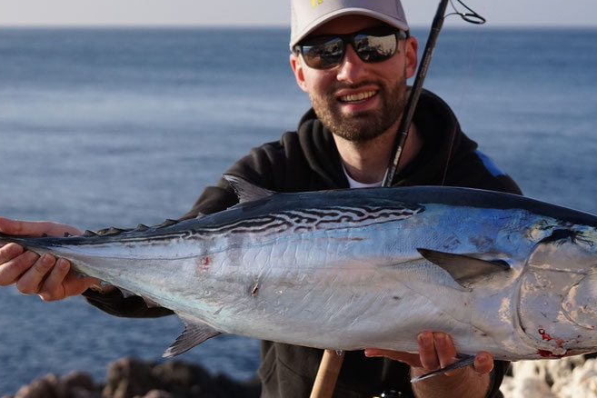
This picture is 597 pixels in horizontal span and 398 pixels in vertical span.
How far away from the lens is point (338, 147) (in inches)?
171

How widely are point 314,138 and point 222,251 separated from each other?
143 centimetres

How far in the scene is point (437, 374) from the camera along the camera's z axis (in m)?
2.96

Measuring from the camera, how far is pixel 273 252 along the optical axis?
2.91m

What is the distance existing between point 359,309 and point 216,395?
6.79 metres

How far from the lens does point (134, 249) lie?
3.17 metres

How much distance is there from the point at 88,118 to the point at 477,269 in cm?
3893

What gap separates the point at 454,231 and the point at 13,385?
32.1ft

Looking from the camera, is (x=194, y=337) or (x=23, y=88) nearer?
(x=194, y=337)

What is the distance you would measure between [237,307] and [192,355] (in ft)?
32.2

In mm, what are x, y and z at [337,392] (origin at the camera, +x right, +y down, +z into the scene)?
(177, 876, 4000)

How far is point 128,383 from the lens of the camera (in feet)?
30.6

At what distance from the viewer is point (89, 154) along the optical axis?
28.2 metres

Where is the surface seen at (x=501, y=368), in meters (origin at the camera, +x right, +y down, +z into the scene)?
(0.85, 0.71, 3.71)

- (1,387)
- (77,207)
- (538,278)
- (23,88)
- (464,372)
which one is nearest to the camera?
(538,278)

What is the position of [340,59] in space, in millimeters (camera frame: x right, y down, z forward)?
(193, -642, 4078)

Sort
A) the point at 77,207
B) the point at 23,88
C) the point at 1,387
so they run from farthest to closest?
1. the point at 23,88
2. the point at 77,207
3. the point at 1,387

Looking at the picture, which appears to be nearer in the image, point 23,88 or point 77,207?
point 77,207

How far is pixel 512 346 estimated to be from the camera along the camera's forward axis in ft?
8.89

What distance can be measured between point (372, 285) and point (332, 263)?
0.15m

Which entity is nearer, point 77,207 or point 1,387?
point 1,387

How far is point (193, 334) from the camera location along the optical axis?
9.99 feet

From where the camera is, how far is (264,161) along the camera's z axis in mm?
4328
